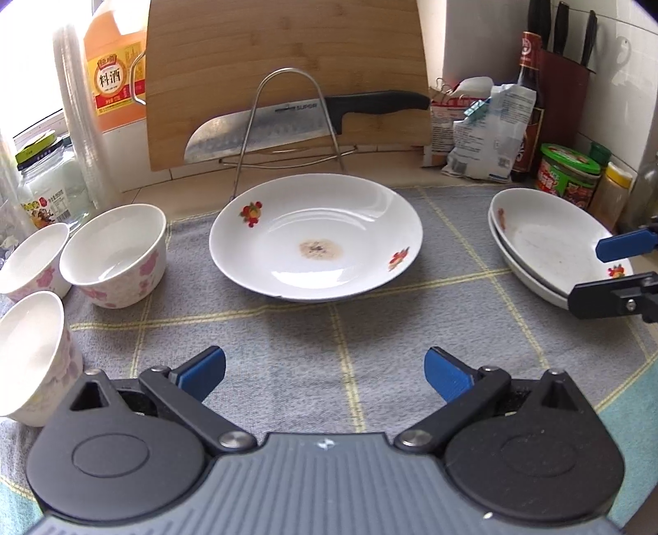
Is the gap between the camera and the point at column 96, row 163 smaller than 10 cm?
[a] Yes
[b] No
b

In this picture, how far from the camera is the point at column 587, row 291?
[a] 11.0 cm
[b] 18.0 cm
a

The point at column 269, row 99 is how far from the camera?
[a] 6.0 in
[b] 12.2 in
b

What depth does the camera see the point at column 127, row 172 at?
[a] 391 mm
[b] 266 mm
a

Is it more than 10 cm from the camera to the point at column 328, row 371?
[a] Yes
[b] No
a

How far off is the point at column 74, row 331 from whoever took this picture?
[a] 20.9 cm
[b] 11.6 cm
a

